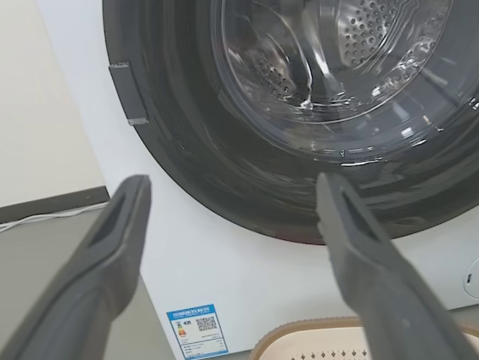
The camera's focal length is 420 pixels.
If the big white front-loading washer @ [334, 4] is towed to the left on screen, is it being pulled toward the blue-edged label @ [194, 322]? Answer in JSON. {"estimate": "yes"}
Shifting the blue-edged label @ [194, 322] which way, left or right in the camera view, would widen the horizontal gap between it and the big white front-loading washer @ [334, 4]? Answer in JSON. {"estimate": "left"}
